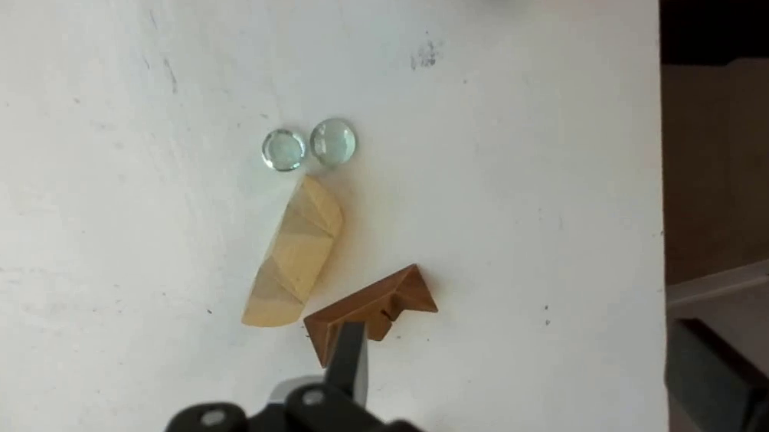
teleop here, will the wooden block at (x=310, y=227) fit between the pads at 0.01 metres open? (Y/N) -> N.
Next: overall length of the wooden block at (x=310, y=227). -> About 0.068 metres.
